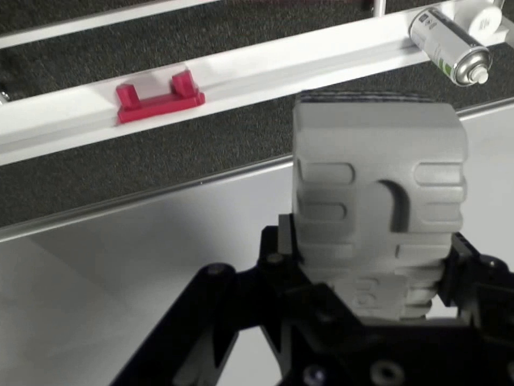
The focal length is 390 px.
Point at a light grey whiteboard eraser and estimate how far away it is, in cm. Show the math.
Position in the image: (378, 141)
Opposite edges: (292, 205), (460, 207)
Apparent size = √((460 - 292)² + (207 - 205)²) = 168 px
Actual size ≈ 5.6 cm
Depth = focal length × actual size / apparent size = 390 × 5.6 / 168 = 13.0 cm
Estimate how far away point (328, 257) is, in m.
0.137
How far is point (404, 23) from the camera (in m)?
0.726
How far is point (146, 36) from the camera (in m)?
1.410
